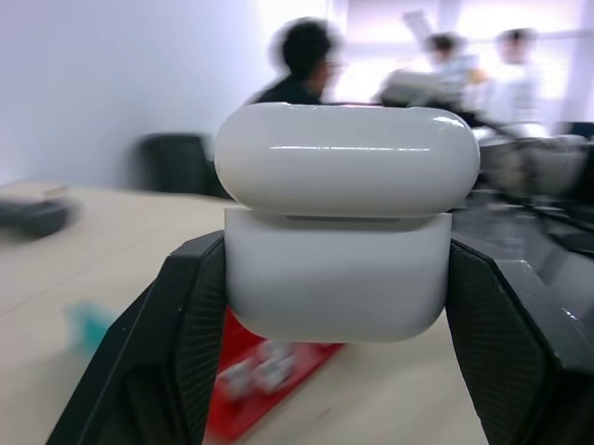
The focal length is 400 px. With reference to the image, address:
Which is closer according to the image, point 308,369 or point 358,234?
point 358,234

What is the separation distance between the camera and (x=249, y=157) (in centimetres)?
7.9

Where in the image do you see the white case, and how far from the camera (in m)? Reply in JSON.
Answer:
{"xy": [342, 229], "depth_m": 0.086}

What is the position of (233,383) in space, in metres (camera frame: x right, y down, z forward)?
(-0.038, 0.096, 0.241)

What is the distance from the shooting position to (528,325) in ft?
0.195

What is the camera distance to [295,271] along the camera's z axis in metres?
0.086

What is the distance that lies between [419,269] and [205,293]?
0.144ft

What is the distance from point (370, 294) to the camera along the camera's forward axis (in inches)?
3.36

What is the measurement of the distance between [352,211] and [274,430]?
181 millimetres

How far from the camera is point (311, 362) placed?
276 millimetres

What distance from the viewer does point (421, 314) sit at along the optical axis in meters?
0.085

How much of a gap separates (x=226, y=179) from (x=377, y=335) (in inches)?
1.84

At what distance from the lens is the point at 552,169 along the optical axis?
12.89 inches

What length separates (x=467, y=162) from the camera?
0.079m

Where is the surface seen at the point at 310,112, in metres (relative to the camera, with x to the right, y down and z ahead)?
(0.003, -0.023, 0.083)

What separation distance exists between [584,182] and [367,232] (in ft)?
1.111

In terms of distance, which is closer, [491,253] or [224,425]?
[491,253]
